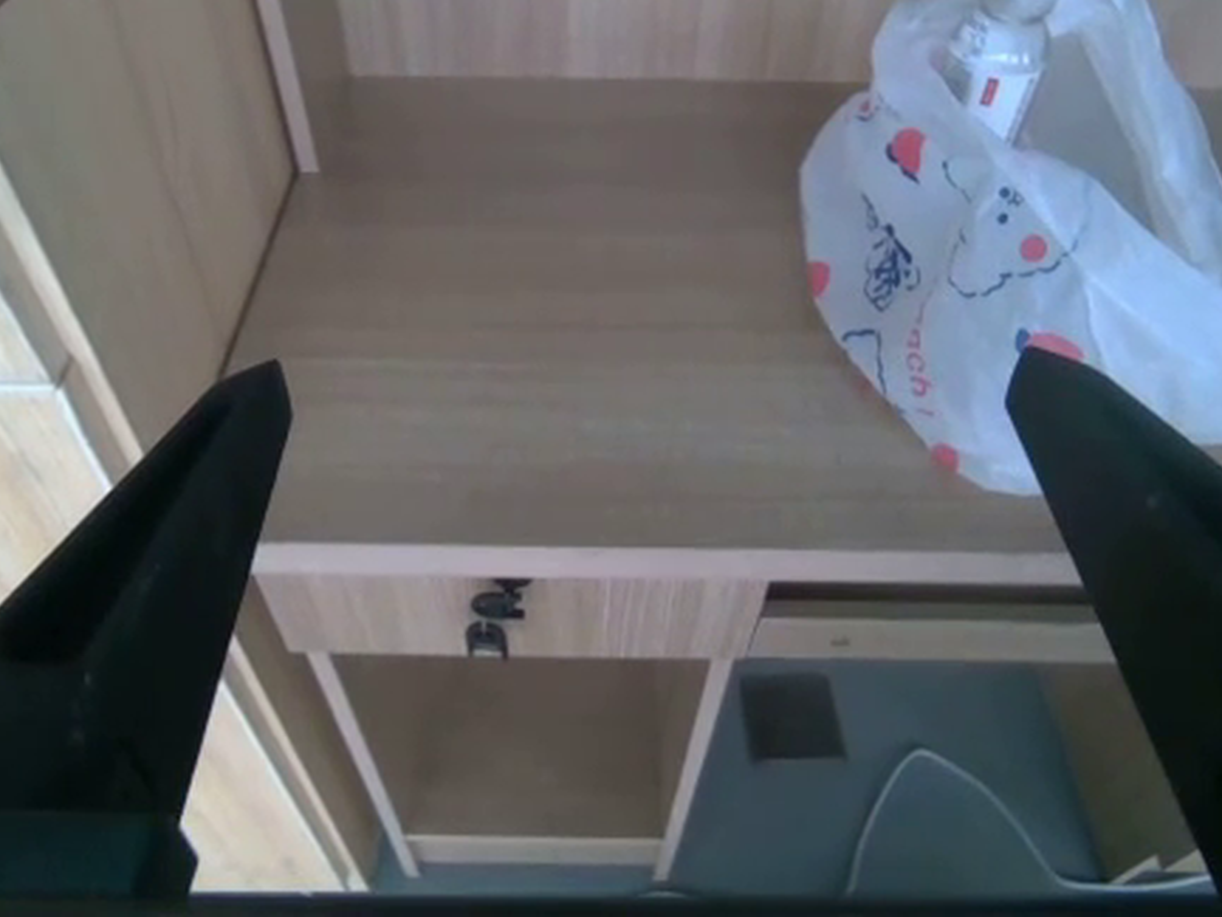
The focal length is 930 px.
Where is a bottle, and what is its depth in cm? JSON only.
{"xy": [994, 55], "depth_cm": 49.0}
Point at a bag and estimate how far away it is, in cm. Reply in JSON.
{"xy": [983, 255], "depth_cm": 41.1}
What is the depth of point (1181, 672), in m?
0.093
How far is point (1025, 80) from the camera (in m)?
0.493
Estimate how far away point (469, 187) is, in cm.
64.4
